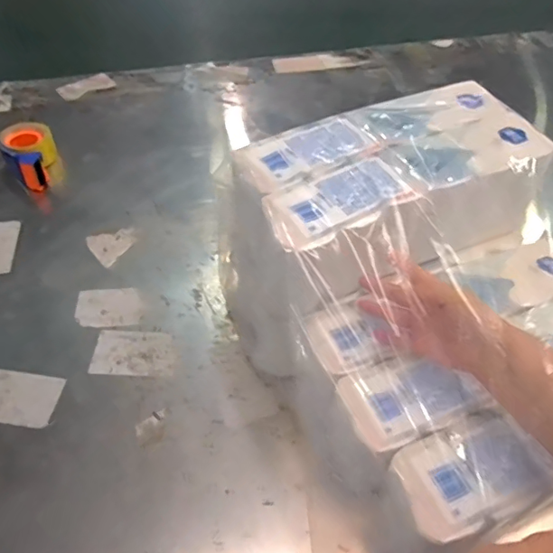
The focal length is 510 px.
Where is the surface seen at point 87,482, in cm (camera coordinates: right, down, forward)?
(-22.9, 25.0, 59.9)

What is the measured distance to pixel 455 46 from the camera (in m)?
1.325

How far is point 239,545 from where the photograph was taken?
1.834 ft

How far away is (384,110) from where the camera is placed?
2.187ft

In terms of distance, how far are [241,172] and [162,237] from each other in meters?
0.327

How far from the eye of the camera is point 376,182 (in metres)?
0.570

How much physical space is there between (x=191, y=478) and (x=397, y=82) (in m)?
1.043

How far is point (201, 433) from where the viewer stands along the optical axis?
64.3 cm

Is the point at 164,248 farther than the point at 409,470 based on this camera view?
Yes

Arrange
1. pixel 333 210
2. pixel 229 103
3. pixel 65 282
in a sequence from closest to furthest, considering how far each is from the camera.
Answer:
1. pixel 333 210
2. pixel 65 282
3. pixel 229 103

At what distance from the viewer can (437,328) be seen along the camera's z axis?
0.512 m

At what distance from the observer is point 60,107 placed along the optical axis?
111.7 centimetres

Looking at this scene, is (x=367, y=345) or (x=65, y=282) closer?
(x=367, y=345)

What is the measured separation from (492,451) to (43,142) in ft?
3.047

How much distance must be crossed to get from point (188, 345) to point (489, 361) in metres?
0.416

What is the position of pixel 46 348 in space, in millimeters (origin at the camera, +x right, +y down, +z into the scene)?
(-335, 105, 723)

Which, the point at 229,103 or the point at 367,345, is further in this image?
the point at 229,103

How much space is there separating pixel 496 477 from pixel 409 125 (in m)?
0.415

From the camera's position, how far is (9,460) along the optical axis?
2.029ft

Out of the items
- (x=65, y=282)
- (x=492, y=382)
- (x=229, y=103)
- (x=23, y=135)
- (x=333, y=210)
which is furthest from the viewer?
(x=229, y=103)

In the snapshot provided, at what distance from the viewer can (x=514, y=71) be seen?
1257mm

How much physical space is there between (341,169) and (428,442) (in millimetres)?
304

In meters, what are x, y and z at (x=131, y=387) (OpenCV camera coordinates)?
(-0.200, 0.153, 0.688)
